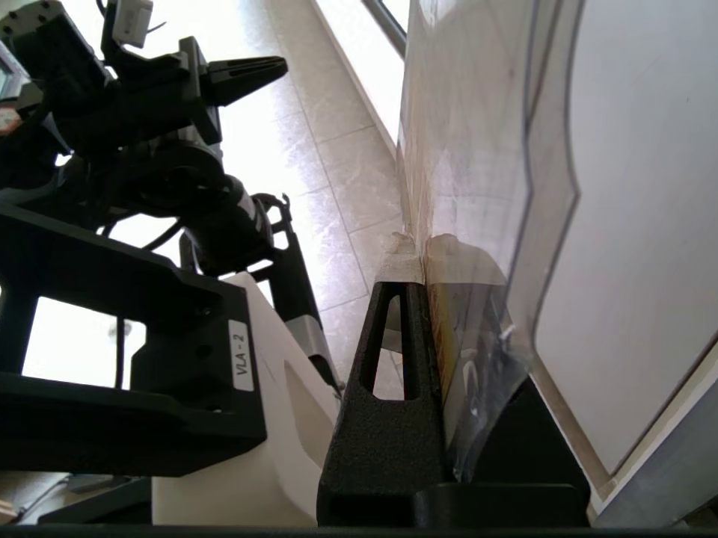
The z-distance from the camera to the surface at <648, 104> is 20.1 inches.
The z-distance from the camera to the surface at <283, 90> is 94.4 inches.
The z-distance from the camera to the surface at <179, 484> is 8.4 inches.
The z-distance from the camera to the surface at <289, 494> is 8.2 inches.
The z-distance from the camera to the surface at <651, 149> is 20.7 inches.
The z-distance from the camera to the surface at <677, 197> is 20.1 inches.
